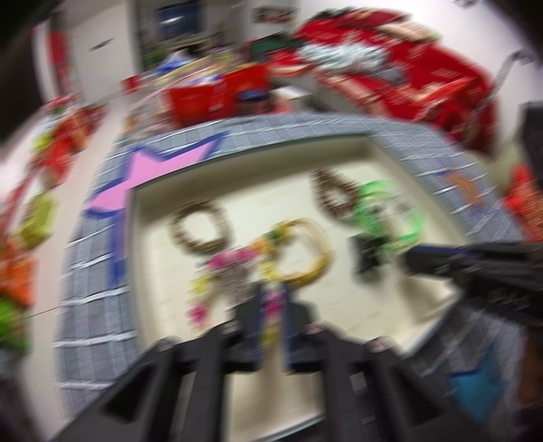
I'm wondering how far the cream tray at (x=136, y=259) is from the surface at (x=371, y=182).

Approximately 23.0 cm.

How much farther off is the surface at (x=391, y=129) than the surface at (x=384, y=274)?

Approximately 17.7 cm.

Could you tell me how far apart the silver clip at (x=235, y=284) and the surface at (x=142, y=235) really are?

Approximately 10.1 cm.

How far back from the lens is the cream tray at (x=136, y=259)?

Approximately 13.5 cm.

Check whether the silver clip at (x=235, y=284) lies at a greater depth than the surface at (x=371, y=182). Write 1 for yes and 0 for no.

0

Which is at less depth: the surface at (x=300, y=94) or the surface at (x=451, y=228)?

The surface at (x=451, y=228).

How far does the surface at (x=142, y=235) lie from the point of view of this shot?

Approximately 16.2 cm.

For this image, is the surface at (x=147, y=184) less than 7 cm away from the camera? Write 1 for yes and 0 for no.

0

